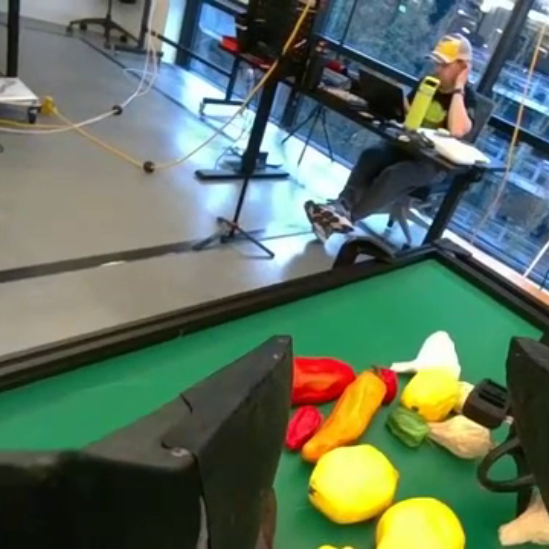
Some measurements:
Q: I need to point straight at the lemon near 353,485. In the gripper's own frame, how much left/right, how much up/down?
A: 0.8 centimeters left, 19.1 centimeters down
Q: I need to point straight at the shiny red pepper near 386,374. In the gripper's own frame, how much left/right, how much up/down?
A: 2.5 centimeters right, 19.8 centimeters down
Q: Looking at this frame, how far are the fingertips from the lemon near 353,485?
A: 25.6 centimeters
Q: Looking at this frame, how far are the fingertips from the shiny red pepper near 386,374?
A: 38.3 centimeters
